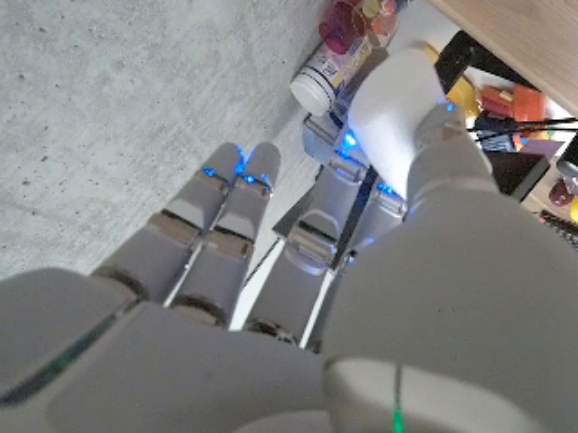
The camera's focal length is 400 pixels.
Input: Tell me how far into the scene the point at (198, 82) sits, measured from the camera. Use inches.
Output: 26.8 inches
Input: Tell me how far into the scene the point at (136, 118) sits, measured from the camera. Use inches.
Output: 23.9 inches
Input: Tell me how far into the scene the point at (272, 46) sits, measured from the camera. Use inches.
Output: 32.1 inches
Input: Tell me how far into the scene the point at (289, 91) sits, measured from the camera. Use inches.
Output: 40.8 inches
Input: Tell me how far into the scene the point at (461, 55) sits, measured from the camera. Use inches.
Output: 24.3 inches
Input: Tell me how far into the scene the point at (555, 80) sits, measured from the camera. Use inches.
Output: 18.4 inches
